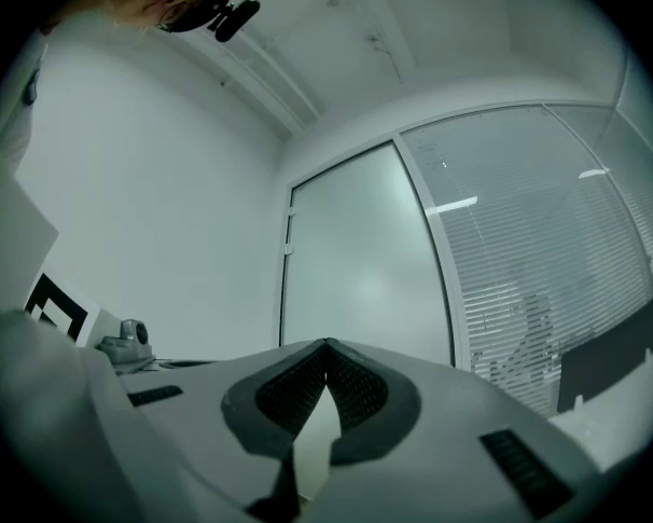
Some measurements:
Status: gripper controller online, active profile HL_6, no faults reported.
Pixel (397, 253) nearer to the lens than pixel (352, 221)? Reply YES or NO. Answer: YES
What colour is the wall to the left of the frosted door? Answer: White, with a slight greenish tint
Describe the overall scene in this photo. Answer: A fisheye camera looks out over a pale gripper with dark textured pads into a bright room with plain walls. Behind it are a frosted door and a large glazed panel with horizontal blinds. Part of a person's head shows at the top edge, and a black-and-white square marker is visible on the left.
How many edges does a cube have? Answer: 12 edges
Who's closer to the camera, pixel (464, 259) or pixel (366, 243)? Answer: Pixel (464, 259) is closer.
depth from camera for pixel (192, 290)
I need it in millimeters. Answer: About 783 mm from the camera.
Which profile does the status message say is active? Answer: HL_6
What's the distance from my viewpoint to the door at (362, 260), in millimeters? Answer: Close to 813 mm.
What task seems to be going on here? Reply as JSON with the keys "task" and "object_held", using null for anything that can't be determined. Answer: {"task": null, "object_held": null}
